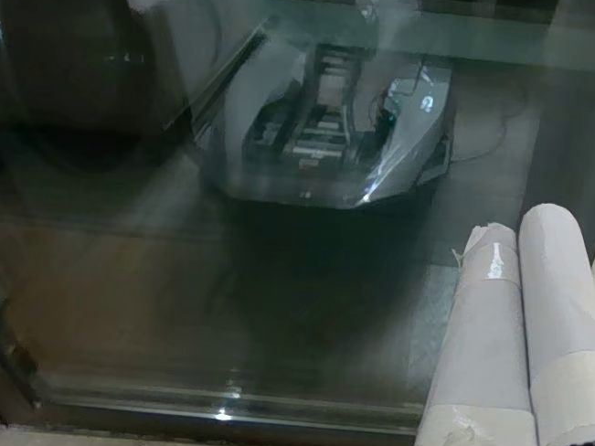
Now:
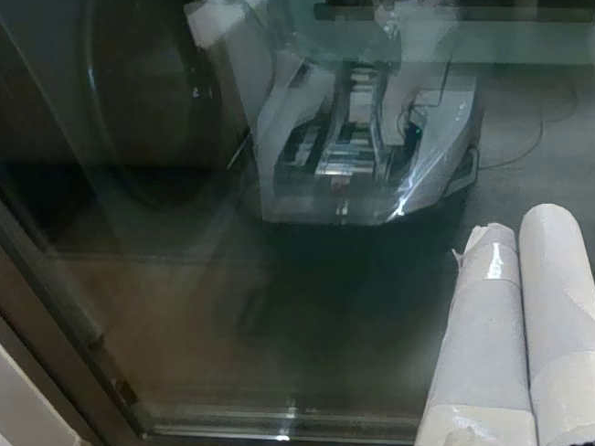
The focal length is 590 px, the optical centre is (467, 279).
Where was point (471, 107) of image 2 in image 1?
[445, 99]
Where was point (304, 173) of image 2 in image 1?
[272, 152]
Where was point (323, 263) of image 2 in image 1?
[277, 241]
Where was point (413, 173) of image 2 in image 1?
[384, 160]
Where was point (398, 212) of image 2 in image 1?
[366, 198]
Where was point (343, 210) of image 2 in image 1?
[306, 193]
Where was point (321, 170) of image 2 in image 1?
[289, 151]
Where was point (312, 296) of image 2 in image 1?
[261, 274]
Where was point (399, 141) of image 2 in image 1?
[371, 127]
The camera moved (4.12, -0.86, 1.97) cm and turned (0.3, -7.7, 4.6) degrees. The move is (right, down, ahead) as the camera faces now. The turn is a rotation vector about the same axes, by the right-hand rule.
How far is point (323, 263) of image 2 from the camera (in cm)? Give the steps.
Same point in image 1: (277, 241)
Lens distortion: small
Without the rotation = (277, 241) rotated by (-0.3, 7.7, -4.6) degrees = (359, 257)
Shift in x = 359 − 323 = 36 px
Pixels from centre = 359 − 467 = -108 px
Depth = (focal length × move right − pixels from centre × move ahead) / shift = (590 × 4.12 − (-108) × 1.97) / 36 = (2430.8 − (-212.76)) / 36 = 2643.56 / 36 = 73.4 cm
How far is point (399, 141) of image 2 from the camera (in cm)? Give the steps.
Same point in image 1: (371, 127)
Lens distortion: small
Without the rotation = (371, 127) rotated by (-0.3, 7.7, -4.6) degrees = (440, 137)
Shift in x = 440 − 399 = 41 px
Pixels from centre = 440 − 467 = -27 px
Depth = (focal length × move right − pixels from centre × move ahead) / shift = (590 × 4.12 − (-27) × 1.97) / 41 = (2430.8 − (-53.19)) / 41 = 2483.99 / 41 = 60.6 cm
